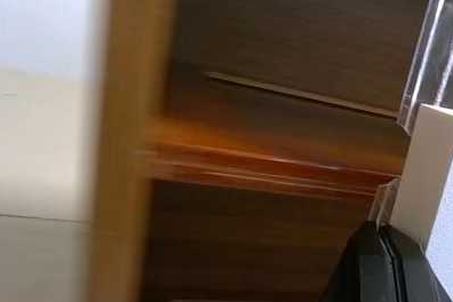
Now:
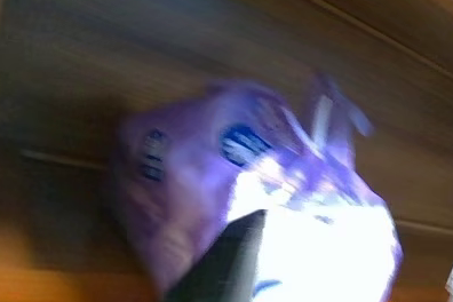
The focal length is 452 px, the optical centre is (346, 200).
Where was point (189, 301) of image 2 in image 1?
on the gripper
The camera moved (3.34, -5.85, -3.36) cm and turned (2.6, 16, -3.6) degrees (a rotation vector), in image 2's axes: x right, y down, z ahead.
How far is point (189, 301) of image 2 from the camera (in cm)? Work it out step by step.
In image 1: it moves with the camera, so can't triangulate
Depth: about 8.2 cm
